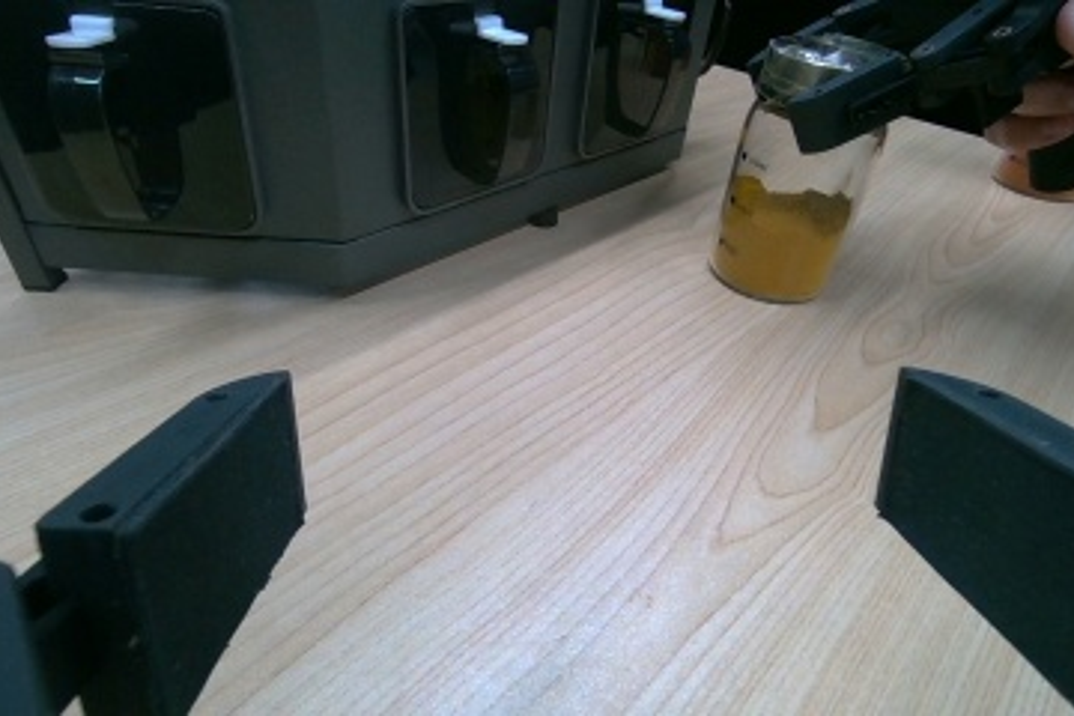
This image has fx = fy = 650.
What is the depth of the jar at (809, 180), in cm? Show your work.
Actual size ≈ 5.7 cm
Edge pixels: (739, 156), (860, 198)
Size in pixels = √((860 - 739)² + (198 - 156)²) = 128 px
Distance = focal length × actual size / size in pixels = 650 × 5.7 / 128 = 28.9 cm
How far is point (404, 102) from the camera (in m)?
0.265
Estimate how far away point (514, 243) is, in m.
0.333
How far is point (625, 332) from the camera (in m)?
0.273
